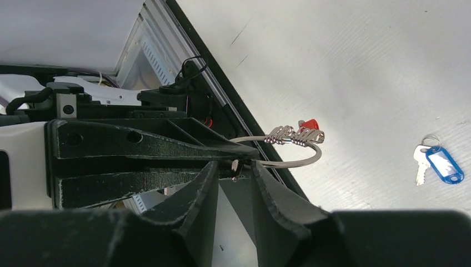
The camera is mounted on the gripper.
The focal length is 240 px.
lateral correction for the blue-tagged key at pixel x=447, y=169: right
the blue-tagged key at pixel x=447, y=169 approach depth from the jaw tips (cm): 7
